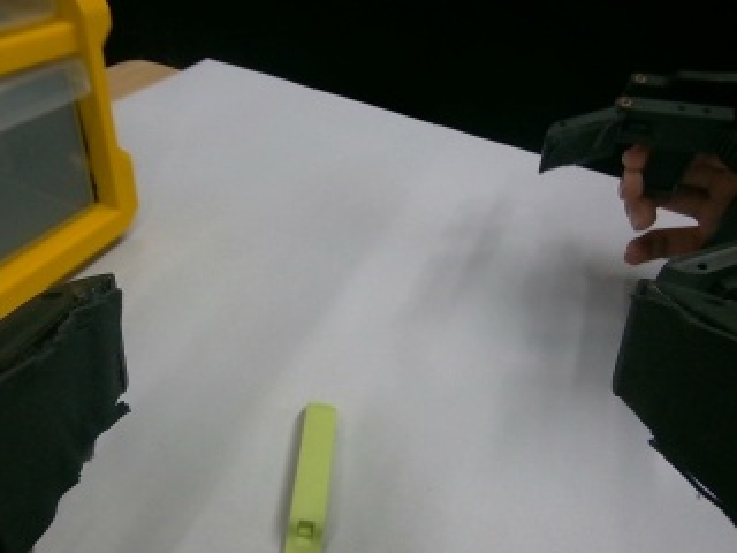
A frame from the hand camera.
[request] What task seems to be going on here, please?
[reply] Possibly picking up a small item
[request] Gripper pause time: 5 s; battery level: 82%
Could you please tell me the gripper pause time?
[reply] The gripper pause time is 5 s.
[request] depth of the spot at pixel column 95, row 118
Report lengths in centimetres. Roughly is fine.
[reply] 23
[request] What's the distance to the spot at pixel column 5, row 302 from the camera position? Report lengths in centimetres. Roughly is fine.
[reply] 21
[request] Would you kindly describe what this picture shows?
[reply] A white surface with a slim yellow-green object on it is seen between dark gripper jaws, with a yellow-framed container on the left and a hand by a dark gripper-like device on the right.
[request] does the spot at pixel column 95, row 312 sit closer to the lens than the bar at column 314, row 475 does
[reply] Yes.
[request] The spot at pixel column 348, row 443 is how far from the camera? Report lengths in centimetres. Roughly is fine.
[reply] 21
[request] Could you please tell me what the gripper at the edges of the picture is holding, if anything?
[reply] Nothing, it appears empty
